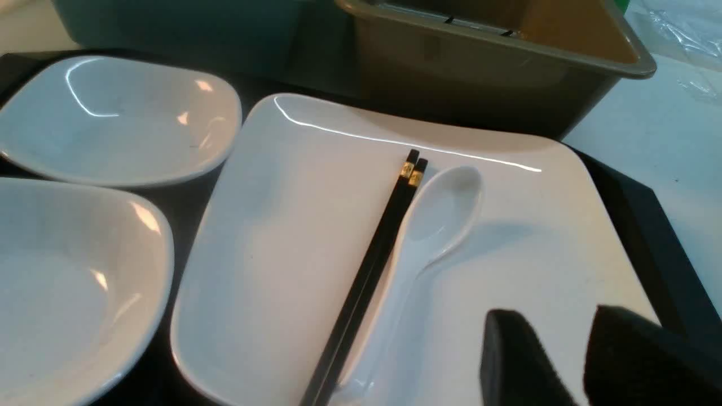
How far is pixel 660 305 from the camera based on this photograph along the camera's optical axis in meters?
0.287

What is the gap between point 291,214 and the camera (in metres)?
0.300

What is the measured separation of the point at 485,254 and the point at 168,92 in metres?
0.232

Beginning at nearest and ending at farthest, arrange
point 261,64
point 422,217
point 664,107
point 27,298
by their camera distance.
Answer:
point 27,298
point 422,217
point 261,64
point 664,107

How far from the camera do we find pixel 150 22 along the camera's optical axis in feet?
1.172

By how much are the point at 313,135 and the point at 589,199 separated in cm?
19.0

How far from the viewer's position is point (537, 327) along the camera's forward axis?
0.885 feet

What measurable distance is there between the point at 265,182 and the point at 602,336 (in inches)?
9.47

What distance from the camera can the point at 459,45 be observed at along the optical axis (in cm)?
33.4

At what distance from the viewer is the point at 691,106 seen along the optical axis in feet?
1.635

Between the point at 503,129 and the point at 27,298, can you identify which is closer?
the point at 27,298

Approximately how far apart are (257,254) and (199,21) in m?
0.179

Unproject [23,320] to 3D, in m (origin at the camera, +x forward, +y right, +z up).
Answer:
(0.227, -0.154, -0.048)

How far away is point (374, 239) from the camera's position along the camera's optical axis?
0.292m

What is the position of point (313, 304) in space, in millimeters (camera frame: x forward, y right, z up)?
(258, -30, -47)

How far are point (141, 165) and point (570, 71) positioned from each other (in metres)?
0.280

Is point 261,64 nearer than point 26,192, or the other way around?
point 26,192

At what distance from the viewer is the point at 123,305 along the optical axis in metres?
0.232

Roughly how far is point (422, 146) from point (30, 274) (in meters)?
0.245

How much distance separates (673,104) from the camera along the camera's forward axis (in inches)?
19.54

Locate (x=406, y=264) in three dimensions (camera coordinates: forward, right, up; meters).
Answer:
(0.286, 0.020, -0.029)

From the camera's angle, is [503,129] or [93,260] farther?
[503,129]

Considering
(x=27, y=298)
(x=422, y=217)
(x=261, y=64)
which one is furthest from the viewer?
(x=261, y=64)
